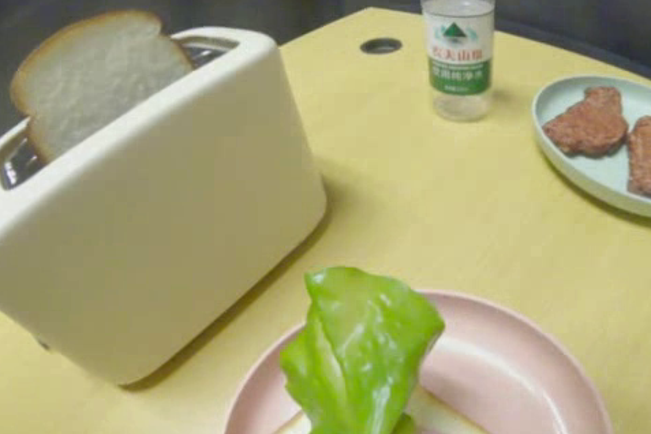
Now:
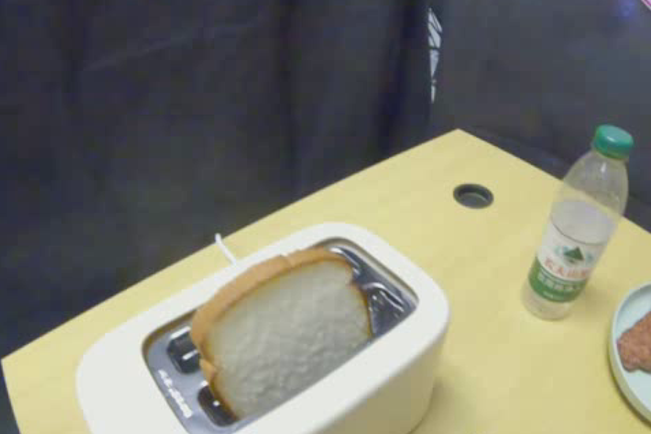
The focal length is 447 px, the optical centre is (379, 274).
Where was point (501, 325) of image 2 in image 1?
[414, 132]
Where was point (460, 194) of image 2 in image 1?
[368, 47]
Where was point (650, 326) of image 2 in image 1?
[583, 113]
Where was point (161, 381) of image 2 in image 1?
[4, 172]
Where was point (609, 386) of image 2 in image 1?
[549, 175]
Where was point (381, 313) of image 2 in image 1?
[203, 63]
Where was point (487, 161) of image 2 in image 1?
[397, 23]
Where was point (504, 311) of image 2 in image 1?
[415, 120]
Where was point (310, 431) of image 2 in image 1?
[109, 154]
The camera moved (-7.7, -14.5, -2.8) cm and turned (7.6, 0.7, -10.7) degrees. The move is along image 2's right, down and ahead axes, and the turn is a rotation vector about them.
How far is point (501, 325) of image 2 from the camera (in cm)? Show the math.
In image 1: (414, 132)
Lens distortion: too large to triangulate
Depth ≈ 44.1 cm
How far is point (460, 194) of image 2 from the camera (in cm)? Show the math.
In image 1: (368, 47)
Lens distortion: too large to triangulate
Depth ≈ 60.3 cm
